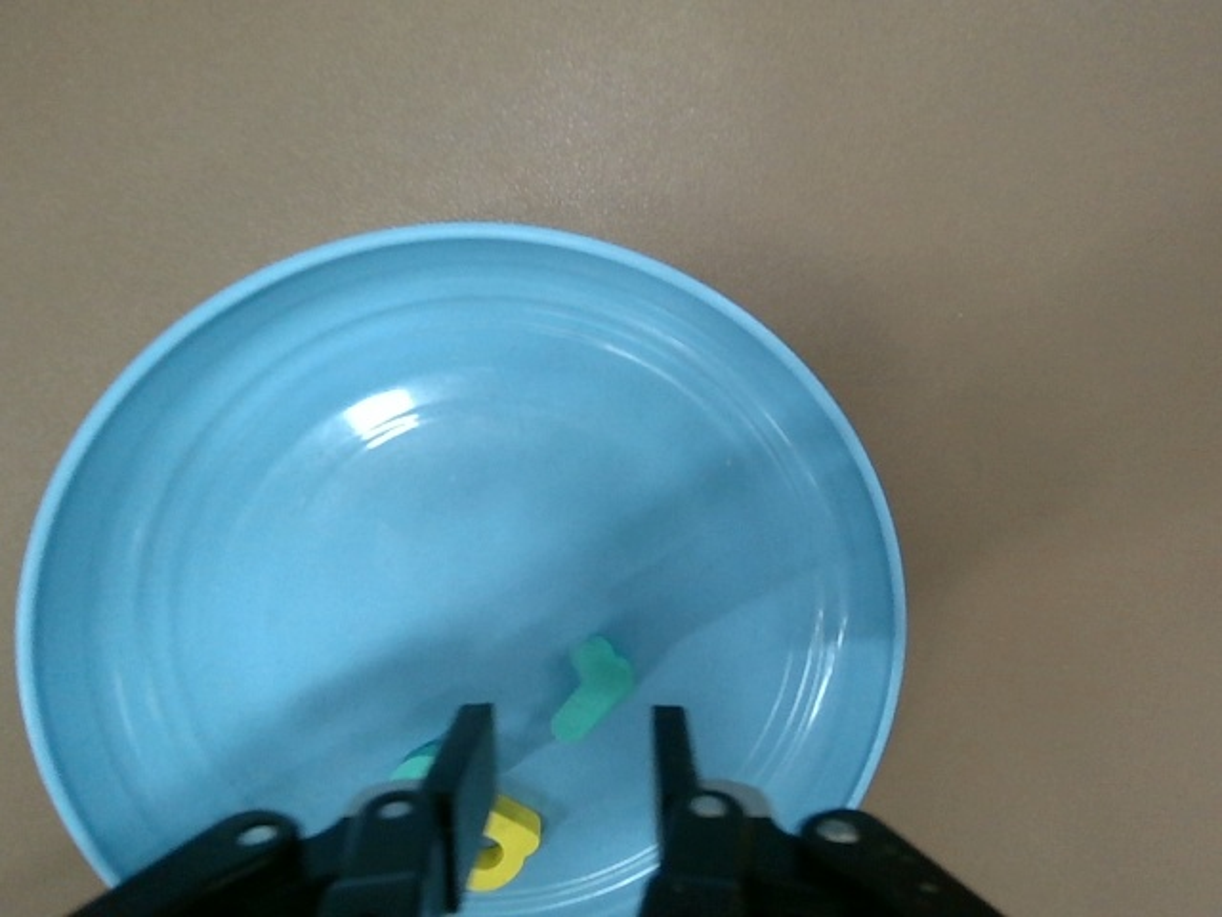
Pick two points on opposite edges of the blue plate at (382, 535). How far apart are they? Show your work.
True span ≈ 19.1 cm
Edges: (23, 571), (902, 571)
Span in pixels = 902 − 23 = 879 px
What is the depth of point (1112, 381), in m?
0.201
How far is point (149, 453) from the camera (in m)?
0.160
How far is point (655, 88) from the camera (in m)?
0.172
